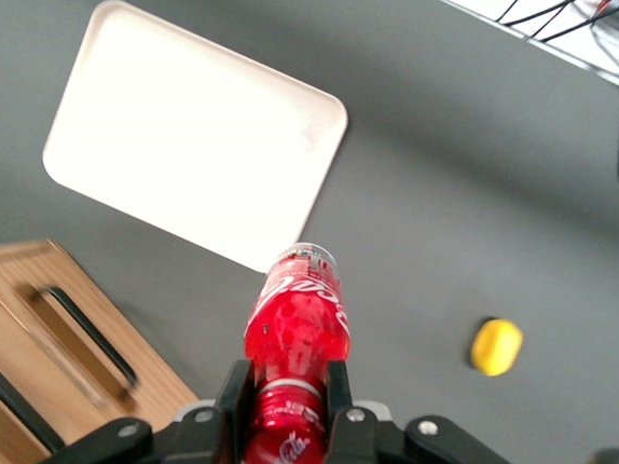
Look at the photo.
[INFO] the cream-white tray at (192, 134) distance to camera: 23.2 in
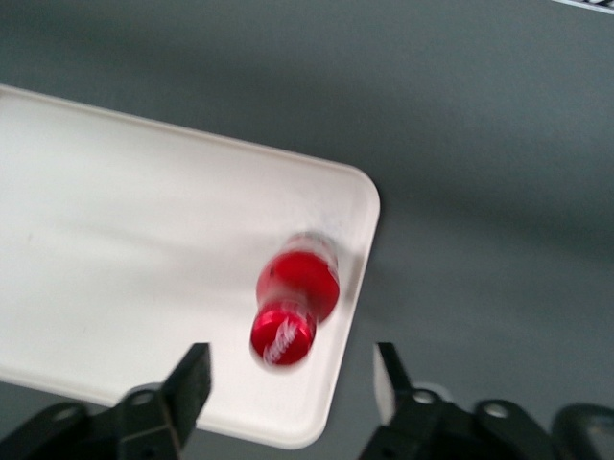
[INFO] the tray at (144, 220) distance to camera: 13.1 in
